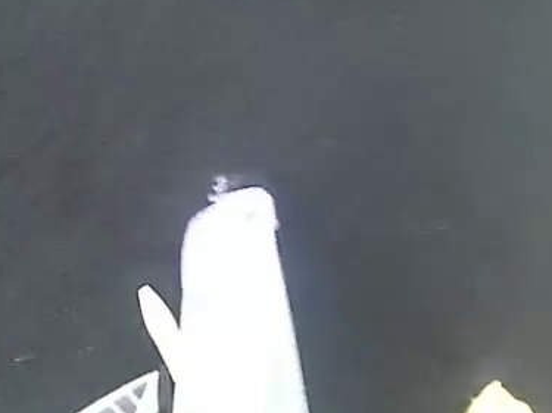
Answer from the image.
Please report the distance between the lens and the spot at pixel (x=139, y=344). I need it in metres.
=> 0.287 metres
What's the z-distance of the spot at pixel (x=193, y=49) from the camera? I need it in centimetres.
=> 29.5 centimetres
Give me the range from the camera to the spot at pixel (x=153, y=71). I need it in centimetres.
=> 28.7 centimetres
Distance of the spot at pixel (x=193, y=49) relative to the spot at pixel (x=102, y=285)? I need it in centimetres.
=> 11.1 centimetres
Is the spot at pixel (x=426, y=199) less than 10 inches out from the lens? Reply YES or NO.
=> NO
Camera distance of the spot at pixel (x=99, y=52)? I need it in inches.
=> 10.9 inches
